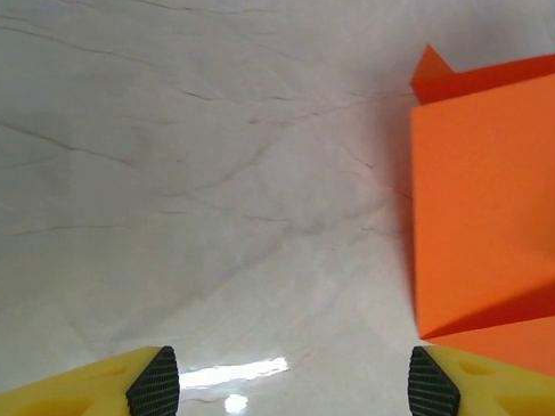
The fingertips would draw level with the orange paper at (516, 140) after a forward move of 8.1 centimeters.
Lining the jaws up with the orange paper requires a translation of 7.9 centimeters right and 2.2 centimeters up.
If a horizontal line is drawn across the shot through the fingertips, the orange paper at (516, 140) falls above it.
